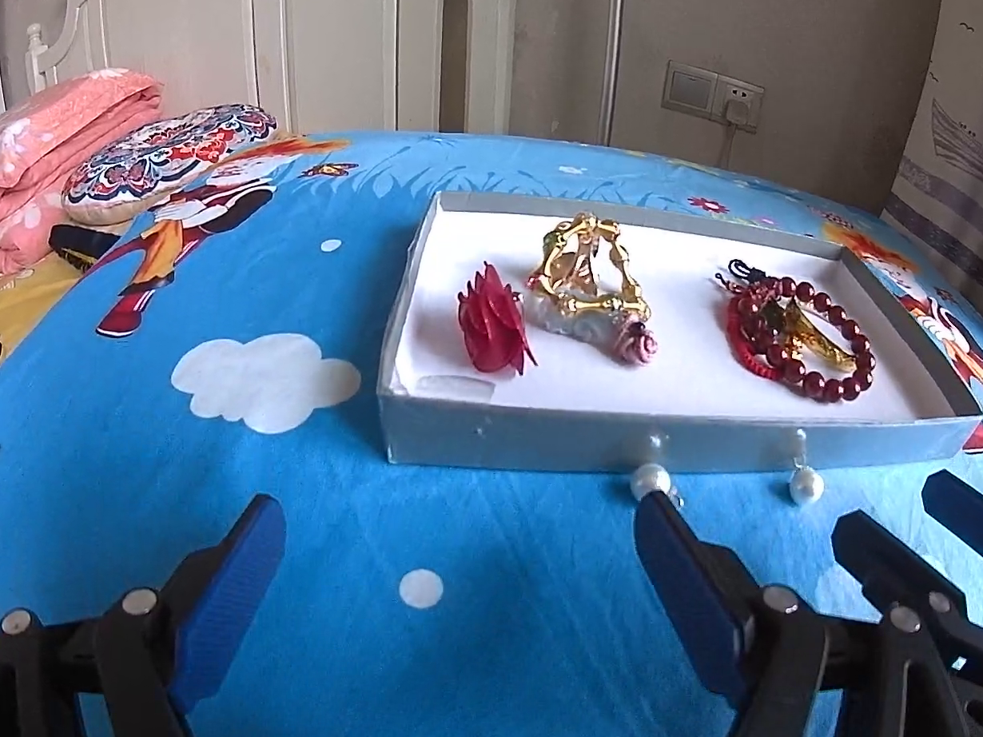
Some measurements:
the red flower ornament at (491, 317) longest visible dimension = 38 mm
the red flower ornament at (491, 317)_width = 24 mm
the blue cartoon blanket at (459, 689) or the red flower ornament at (491, 317) nearer camera = the blue cartoon blanket
lens-to-patterned pillow distance = 542 mm
